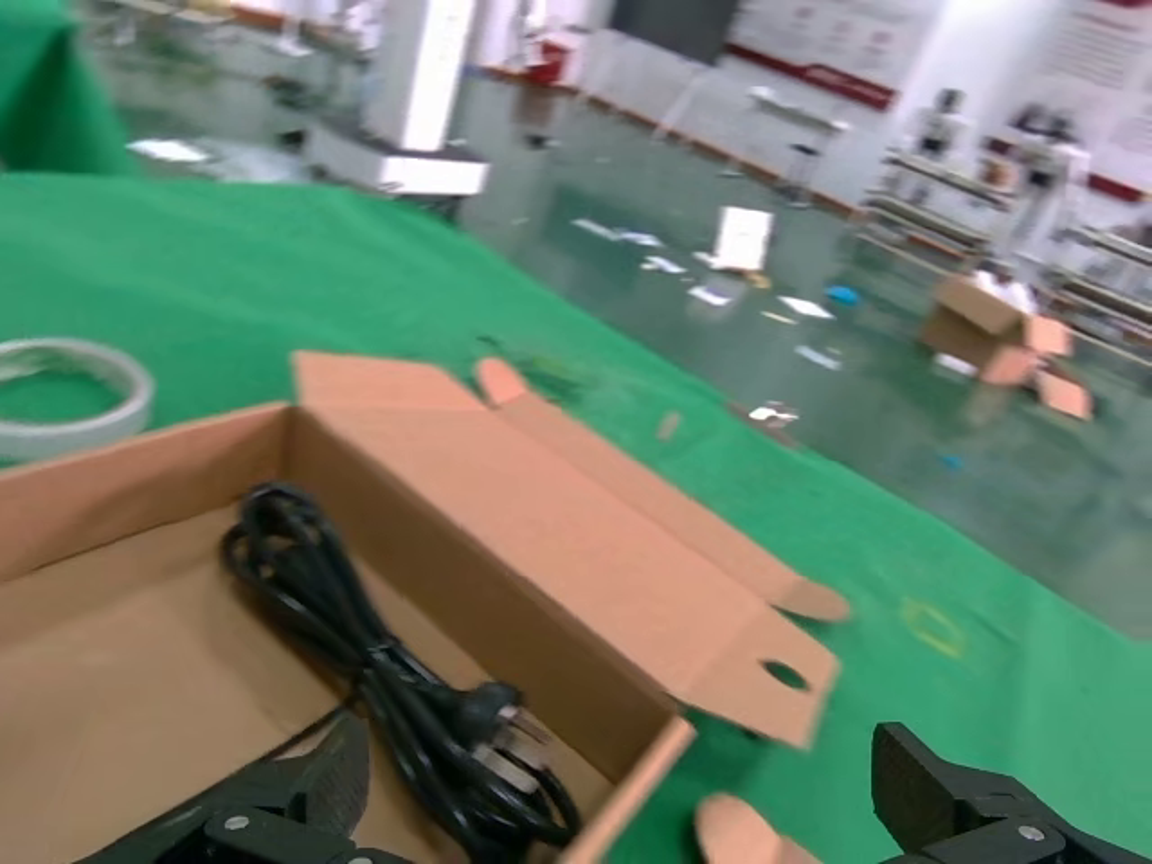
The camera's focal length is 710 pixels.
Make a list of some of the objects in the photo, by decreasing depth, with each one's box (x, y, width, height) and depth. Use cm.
red bucket: [526, 40, 46, 46], 680.8 cm
white paper: [713, 207, 61, 65], 390.0 cm
open cardboard box: [920, 275, 171, 144], 360.1 cm
white paper: [128, 139, 83, 25], 279.6 cm
white tape roll: [0, 338, 155, 123], 38.9 cm
open cardboard box: [0, 355, 848, 509], 32.9 cm
black power cable: [221, 484, 360, 380], 24.4 cm

